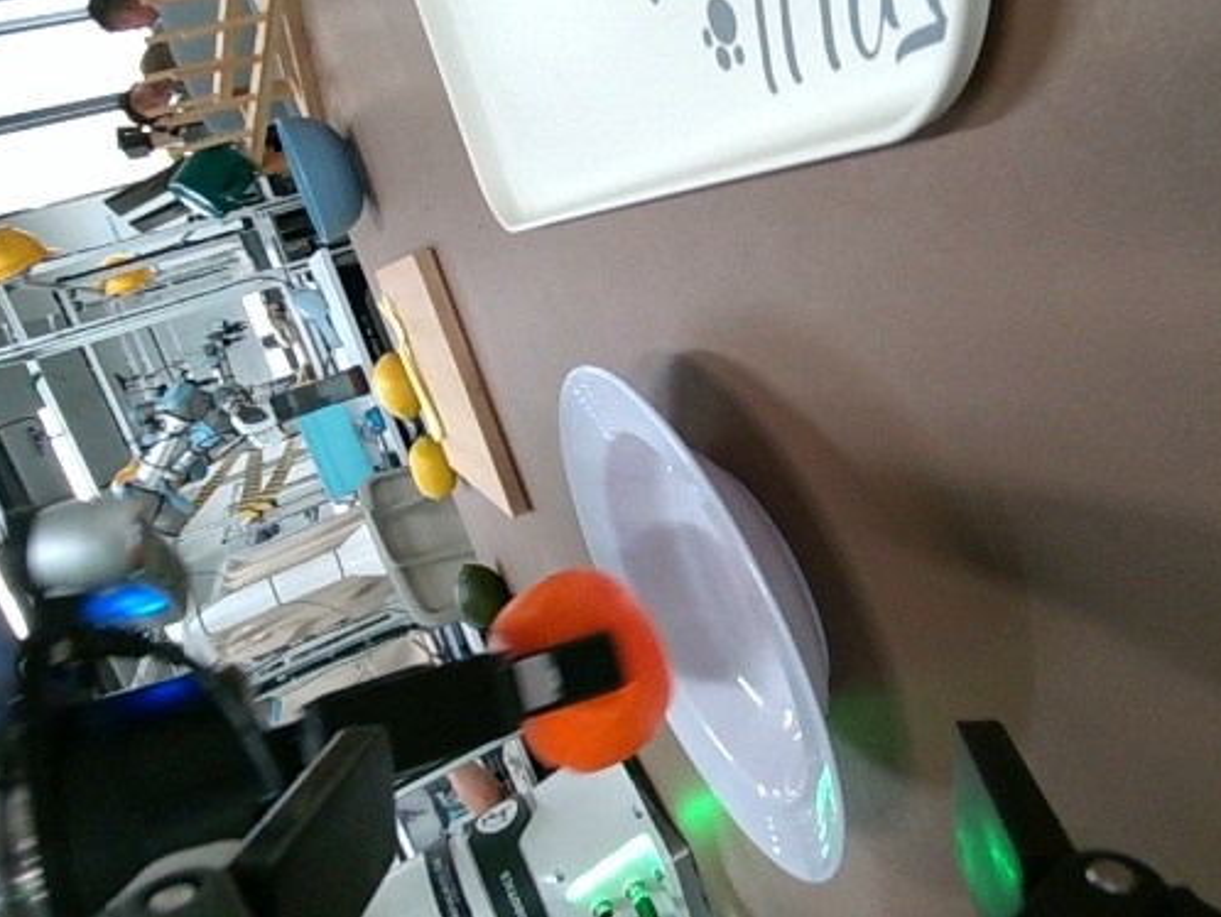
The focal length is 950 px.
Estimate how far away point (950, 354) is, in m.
0.22
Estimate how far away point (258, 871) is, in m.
0.11
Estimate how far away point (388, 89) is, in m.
0.70
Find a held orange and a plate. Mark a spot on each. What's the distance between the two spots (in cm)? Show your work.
Held orange: at (638, 650), depth: about 39.3 cm
Plate: at (729, 611), depth: about 41.5 cm
Offset across the image: about 3.9 cm
Depth offset = 41.5 - 39.3 = 2.2 cm
Total distance = sqrt(offset across the image^2 + depth offset^2) = sqrt(3.9^2 + 2.2^2) = 4.5 cm
